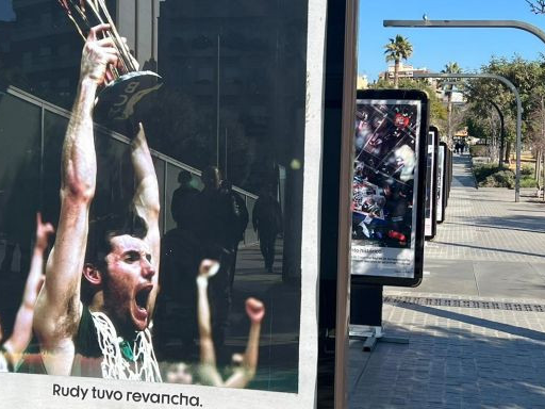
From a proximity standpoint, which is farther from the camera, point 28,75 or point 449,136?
point 449,136

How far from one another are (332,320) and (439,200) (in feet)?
49.3

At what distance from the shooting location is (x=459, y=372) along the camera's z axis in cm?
697

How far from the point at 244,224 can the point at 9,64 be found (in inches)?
37.0

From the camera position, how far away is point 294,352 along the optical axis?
2441 millimetres

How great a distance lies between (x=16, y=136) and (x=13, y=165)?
95mm

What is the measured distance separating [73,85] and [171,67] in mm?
324

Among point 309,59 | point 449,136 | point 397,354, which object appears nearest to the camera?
point 309,59

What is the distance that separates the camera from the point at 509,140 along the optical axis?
59313 mm

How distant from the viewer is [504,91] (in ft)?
186

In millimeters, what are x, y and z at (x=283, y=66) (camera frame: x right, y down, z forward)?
(33, -412, 2413)

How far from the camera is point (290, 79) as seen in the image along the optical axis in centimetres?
240

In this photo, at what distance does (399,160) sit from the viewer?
8013 mm

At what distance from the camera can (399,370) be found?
7077 mm

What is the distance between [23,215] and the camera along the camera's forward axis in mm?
2613

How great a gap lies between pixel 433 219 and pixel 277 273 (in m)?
10.0

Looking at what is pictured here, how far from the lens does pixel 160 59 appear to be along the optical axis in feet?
8.32

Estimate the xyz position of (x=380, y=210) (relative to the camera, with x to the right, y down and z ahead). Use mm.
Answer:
(1091, 59, 8175)

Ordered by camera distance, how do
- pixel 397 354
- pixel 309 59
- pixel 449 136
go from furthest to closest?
pixel 449 136 > pixel 397 354 > pixel 309 59

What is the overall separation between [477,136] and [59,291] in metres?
77.1

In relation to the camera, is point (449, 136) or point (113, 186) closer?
point (113, 186)

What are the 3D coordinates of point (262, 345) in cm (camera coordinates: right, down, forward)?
(-3, 43, 246)
